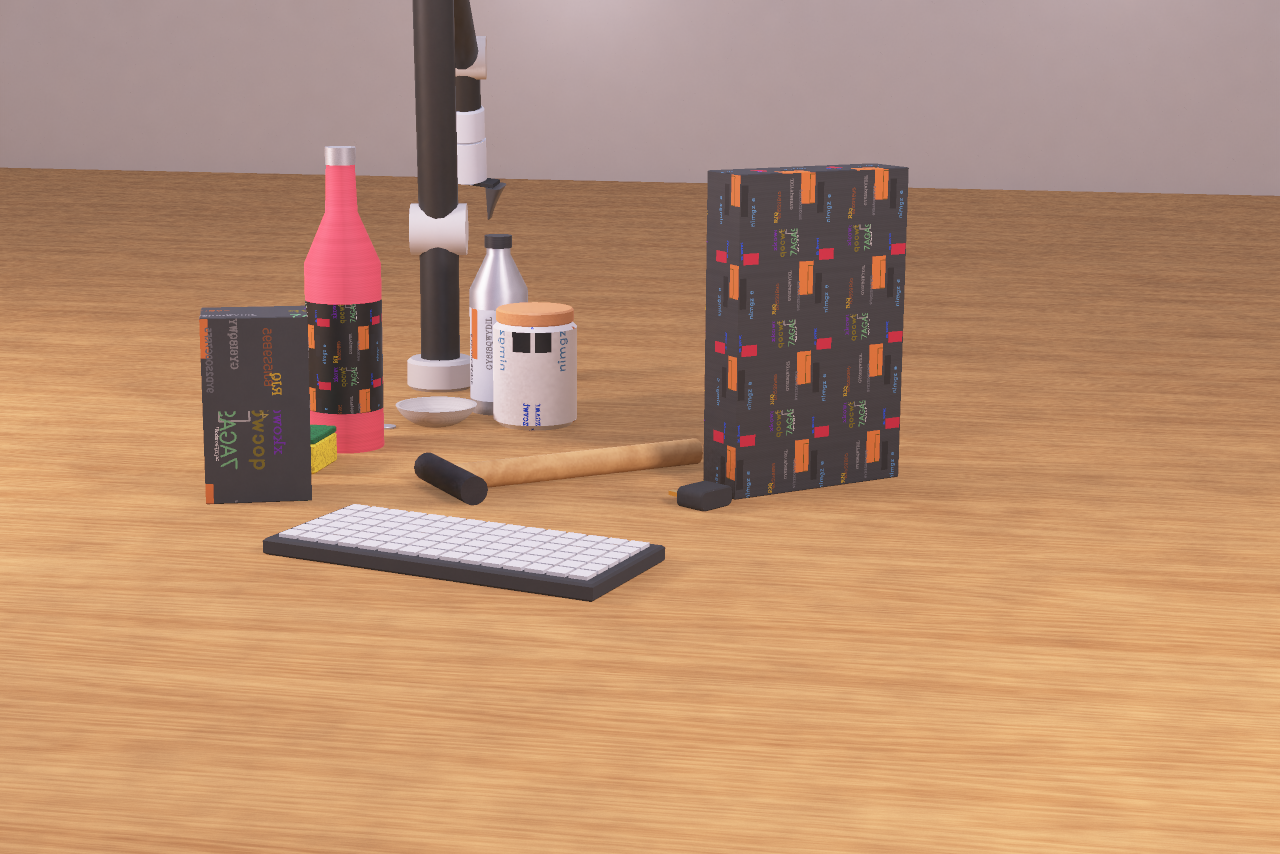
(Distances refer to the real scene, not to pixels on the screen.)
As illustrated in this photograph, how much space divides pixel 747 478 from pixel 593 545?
264 mm

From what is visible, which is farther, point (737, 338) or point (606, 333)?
point (606, 333)

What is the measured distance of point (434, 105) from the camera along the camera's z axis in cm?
227.3

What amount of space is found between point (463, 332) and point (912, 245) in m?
1.292

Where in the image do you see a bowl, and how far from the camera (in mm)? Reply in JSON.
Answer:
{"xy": [436, 410], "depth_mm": 2207}

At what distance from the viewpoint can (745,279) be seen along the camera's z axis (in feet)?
5.963

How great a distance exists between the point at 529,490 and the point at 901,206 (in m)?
0.435

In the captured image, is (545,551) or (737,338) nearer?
(545,551)

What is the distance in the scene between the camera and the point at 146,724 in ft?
4.174

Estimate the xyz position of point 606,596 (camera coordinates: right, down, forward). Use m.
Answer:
(-0.026, 0.129, 1.553)

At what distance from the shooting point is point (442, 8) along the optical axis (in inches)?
88.12

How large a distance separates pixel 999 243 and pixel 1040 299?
0.742 metres

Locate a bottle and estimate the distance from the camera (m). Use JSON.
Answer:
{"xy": [345, 316], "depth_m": 2.005}

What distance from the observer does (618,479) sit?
1.932 meters

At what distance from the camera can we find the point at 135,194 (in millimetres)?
4671

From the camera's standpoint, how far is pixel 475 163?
2.833 meters

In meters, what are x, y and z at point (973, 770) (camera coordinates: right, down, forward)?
(0.197, 0.203, 1.207)

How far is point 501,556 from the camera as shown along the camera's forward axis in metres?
1.598
